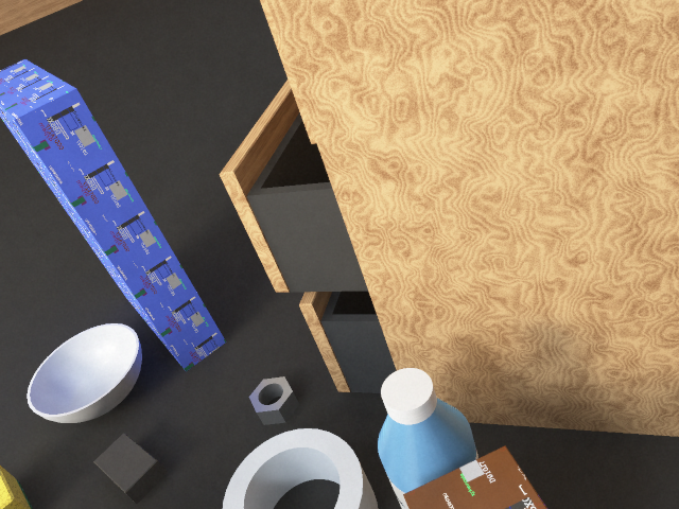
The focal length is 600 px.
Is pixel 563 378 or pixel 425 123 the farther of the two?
pixel 563 378

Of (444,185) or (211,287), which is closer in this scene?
(444,185)

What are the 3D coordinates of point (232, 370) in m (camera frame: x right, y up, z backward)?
(-0.113, -0.123, -0.634)

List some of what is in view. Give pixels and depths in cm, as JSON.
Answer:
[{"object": "bottle", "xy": [420, 433], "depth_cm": 34.2}, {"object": "nut", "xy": [270, 393], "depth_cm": 58.2}, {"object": "box", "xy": [131, 468], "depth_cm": 54.4}]

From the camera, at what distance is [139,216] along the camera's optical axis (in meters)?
0.56

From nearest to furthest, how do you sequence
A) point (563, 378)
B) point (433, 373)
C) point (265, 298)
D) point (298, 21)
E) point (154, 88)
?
point (298, 21)
point (563, 378)
point (433, 373)
point (265, 298)
point (154, 88)

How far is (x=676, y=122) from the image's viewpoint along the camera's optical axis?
29.2 centimetres

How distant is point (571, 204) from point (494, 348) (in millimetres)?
138

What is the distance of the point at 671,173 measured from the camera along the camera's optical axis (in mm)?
310

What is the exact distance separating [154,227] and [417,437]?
34.2 centimetres

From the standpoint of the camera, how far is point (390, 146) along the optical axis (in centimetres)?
34.5

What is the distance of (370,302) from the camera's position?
58.8 centimetres

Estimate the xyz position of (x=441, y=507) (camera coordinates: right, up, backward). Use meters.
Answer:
(0.054, -0.134, -0.318)

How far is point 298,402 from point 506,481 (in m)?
0.29

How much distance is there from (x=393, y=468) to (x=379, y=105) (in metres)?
0.21

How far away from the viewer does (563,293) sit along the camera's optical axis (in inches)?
15.10

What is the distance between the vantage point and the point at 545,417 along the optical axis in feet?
1.55

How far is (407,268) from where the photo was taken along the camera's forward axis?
0.41 m
